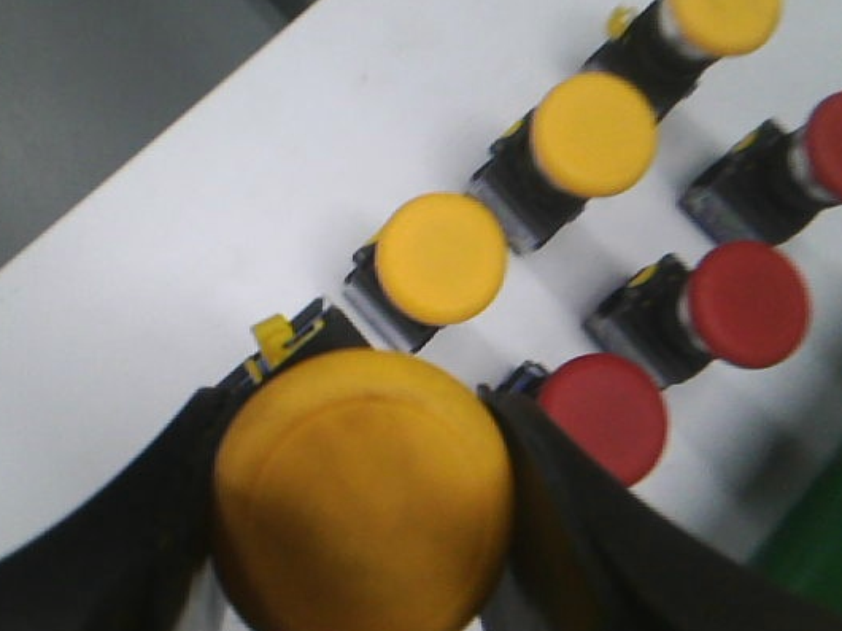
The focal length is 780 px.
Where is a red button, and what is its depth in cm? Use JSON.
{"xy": [606, 402], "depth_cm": 21.9}
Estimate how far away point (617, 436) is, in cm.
21.7
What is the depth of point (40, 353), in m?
0.27
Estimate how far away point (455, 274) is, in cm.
22.1
